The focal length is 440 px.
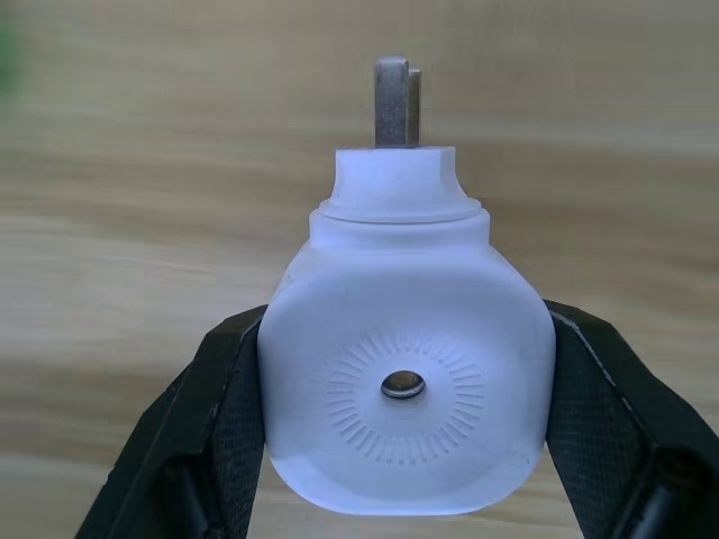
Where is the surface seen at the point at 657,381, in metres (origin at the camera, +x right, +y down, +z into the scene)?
(0.045, 0.017, 0.065)

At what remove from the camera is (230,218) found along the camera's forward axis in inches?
5.74

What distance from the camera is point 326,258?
79 millimetres

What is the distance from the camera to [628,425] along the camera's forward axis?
0.199ft

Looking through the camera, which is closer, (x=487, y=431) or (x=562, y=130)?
(x=487, y=431)

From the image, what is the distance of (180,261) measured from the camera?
152mm

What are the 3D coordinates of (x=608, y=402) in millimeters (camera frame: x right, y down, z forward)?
(37, 20, 65)

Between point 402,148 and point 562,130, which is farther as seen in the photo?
point 562,130

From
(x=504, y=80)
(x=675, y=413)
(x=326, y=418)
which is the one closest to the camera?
(x=675, y=413)

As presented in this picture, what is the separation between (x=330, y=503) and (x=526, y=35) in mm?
131

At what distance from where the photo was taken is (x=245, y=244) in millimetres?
147

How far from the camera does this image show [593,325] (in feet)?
0.25

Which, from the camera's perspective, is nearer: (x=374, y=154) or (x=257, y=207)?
(x=374, y=154)

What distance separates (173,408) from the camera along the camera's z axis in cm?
6.4

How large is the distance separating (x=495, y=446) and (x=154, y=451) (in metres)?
0.06

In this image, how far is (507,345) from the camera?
78 mm

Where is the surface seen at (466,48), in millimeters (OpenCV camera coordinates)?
(31, -64, 125)

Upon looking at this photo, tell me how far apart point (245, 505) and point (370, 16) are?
4.97 inches

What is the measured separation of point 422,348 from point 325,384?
0.02m

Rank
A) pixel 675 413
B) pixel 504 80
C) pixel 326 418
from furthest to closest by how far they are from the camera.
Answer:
pixel 504 80, pixel 326 418, pixel 675 413

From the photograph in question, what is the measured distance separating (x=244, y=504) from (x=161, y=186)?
109 mm

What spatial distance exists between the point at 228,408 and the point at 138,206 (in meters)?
0.11

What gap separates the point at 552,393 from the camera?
3.36 inches
